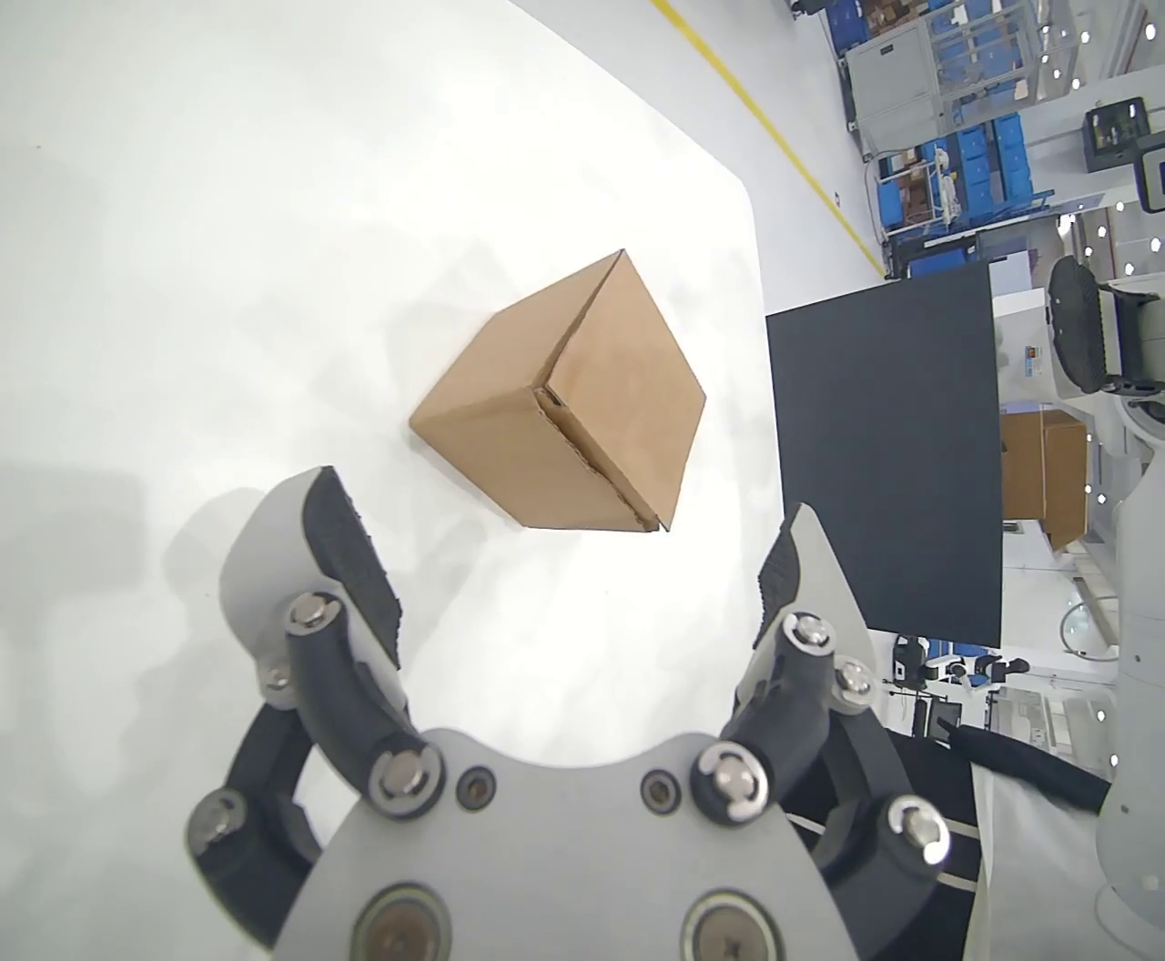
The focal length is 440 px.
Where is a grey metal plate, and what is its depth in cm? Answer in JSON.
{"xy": [564, 869], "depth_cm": 5.1}
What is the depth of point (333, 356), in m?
0.165
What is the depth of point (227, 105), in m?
0.139
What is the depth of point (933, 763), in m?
0.531
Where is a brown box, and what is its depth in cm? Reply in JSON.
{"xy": [572, 409], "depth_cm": 13.5}
